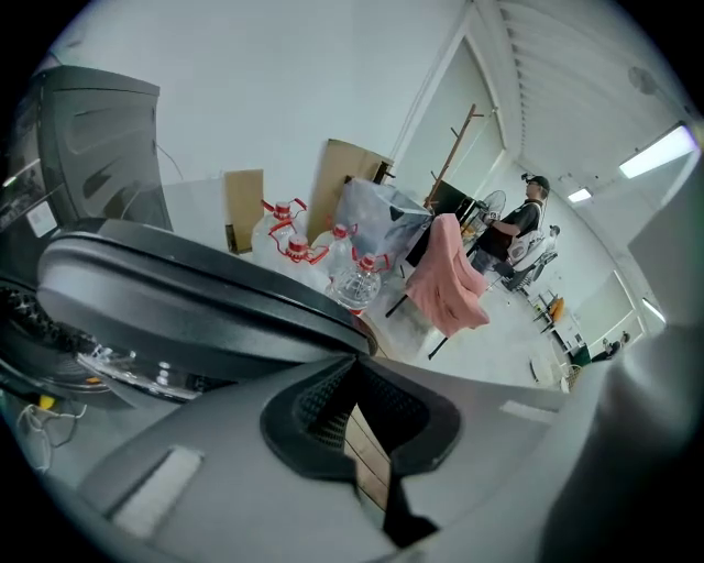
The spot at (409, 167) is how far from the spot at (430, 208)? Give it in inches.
approx. 22.8 inches
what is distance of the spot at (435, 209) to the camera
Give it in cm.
approx. 154.2 centimetres
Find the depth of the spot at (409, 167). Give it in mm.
approx. 1515 millimetres
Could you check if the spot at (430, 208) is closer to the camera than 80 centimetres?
nope
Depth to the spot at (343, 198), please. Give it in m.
approx. 1.091 metres
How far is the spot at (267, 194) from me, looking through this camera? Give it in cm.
approx. 81.8 centimetres
